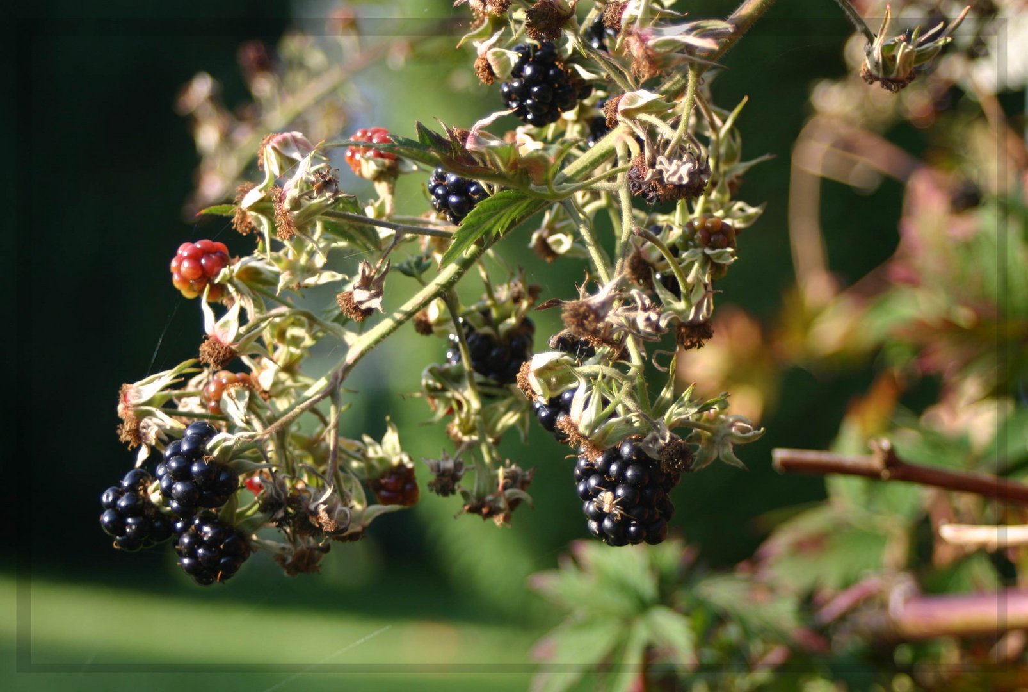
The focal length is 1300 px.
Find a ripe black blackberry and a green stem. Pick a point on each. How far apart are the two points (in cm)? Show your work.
Ripe black blackberry: pixel (625, 495), depth ≈ 23.4 cm
Green stem: pixel (379, 335), depth ≈ 25.3 cm
Gap in the image plane ≈ 5.5 cm
Depth gap = 25.3 - 23.4 = 1.9 cm
Distance = √(gap in the image plane² + depth gap²) = √(5.5² + 1.9²) = 5.8 cm
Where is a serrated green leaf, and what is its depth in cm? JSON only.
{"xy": [491, 220], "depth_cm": 23.4}
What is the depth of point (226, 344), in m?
0.261
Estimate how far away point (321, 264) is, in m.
0.260
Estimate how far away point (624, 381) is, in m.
0.236
